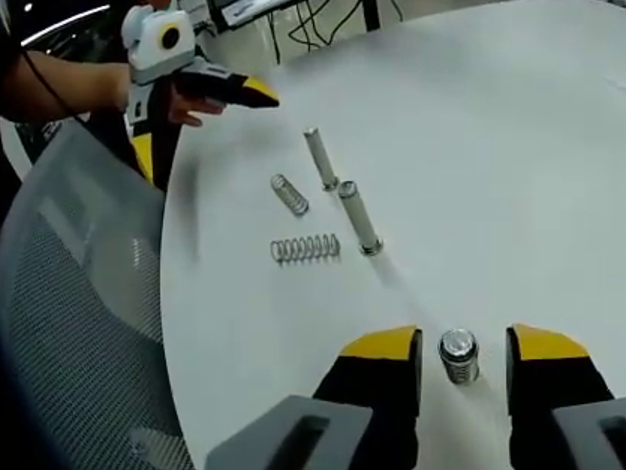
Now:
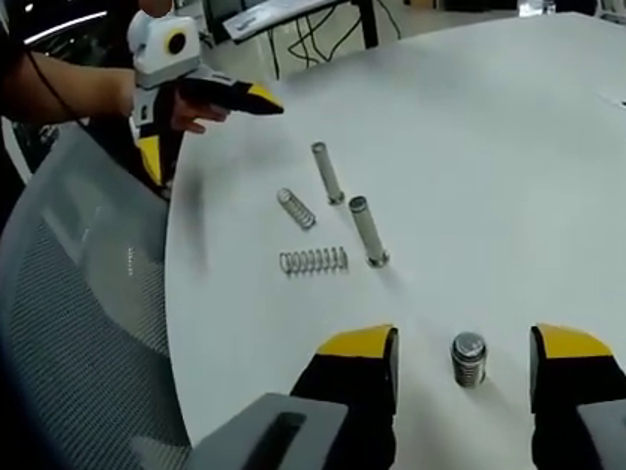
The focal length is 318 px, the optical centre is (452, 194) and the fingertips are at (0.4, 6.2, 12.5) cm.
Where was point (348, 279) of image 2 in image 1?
[340, 267]
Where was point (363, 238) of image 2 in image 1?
[354, 225]
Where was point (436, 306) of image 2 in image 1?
[431, 295]
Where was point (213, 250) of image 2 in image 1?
[206, 238]
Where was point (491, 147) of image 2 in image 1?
[493, 130]
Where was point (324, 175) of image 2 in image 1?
[318, 162]
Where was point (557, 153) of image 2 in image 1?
[561, 137]
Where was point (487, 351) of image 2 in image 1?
[478, 349]
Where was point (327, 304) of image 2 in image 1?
[319, 293]
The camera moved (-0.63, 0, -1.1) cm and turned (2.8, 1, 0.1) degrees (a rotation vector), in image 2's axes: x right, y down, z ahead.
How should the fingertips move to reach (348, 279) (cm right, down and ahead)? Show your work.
Same point in image 1: (340, 267)
Lens distortion: small
With the camera's turn undone = (340, 267) rotated by (-2.8, -1, -0.1) degrees = (332, 284)
Parallax in x = 332 - 348 = -16 px
Pixels from centre = 332 - 452 = -120 px
Depth = (focal length * move right - pixels from centre * move ahead) / parallax = (318 * (-0.63) - (-120) * (-1.1)) / (-16) = (-200.34 - 132) / (-16) = -332.34 / (-16) = 20.8 cm
Right of the camera ≈ -7.3 cm
Down from the camera ≈ 5.9 cm
Offset = (right, down, depth) - fingertips = (-7.3, 5.9, 20.8) - (0.4, 6.2, 12.5) = (-7.7, -0.3, 8.3) cm
Between the fingers? no
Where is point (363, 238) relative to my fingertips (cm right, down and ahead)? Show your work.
Same point in image 1: (354, 225)
Lens distortion: small
With the camera's turn undone = (354, 225) rotated by (-2.8, -1, -0.1) degrees = (347, 241)
Parallax in x = 347 - 363 = -16 px
Pixels from centre = 347 - 452 = -105 px
Depth = (focal length * move right - pixels from centre * move ahead) / parallax = (318 * (-0.63) - (-105) * (-1.1)) / (-16) = (-200.34 - 115.5) / (-16) = -315.84 / (-16) = 19.7 cm
Right of the camera ≈ -5.8 cm
Down from the camera ≈ 2.8 cm
Offset = (right, down, depth) - fingertips = (-5.8, 2.8, 19.7) - (0.4, 6.2, 12.5) = (-6.2, -3.4, 7.2) cm
Between the fingers? no
